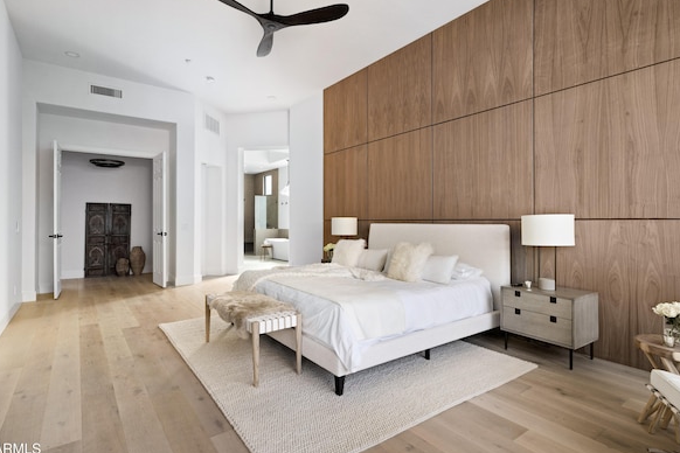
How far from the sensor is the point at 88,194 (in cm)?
741

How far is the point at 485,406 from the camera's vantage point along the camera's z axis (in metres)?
2.36

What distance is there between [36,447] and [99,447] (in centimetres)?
33

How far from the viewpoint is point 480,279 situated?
361 cm

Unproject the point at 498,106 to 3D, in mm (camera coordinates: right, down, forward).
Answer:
(1655, -1258, 3816)

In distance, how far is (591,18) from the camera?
309cm

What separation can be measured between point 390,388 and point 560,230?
1.88m

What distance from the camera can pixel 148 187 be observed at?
8.03m

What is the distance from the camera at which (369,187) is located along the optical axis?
5.37m

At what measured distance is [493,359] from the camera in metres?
3.16

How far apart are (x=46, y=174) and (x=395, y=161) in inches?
220

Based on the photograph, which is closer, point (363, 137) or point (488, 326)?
point (488, 326)

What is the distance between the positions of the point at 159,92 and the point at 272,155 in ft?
18.0

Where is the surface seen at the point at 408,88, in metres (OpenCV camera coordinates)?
(0.89, -1.82, 4.75)

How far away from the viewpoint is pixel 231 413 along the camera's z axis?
2.21 m

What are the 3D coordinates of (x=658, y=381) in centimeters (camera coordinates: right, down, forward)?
(161, 79, 189)

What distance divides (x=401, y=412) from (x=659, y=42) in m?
3.28

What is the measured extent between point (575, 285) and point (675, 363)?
3.04 ft

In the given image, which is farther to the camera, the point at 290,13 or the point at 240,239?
the point at 240,239

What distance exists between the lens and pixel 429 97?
4.50 metres

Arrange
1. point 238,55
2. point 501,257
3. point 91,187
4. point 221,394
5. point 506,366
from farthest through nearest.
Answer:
point 91,187 → point 238,55 → point 501,257 → point 506,366 → point 221,394

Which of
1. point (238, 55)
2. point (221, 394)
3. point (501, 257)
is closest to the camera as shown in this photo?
point (221, 394)
